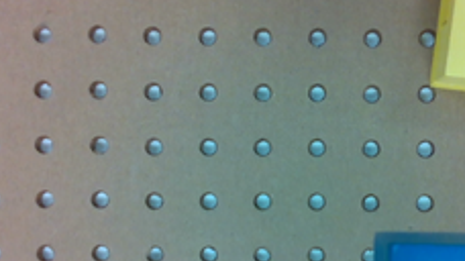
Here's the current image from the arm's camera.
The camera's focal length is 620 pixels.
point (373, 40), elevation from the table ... 0.0 centimetres.
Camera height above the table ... 29.2 centimetres.
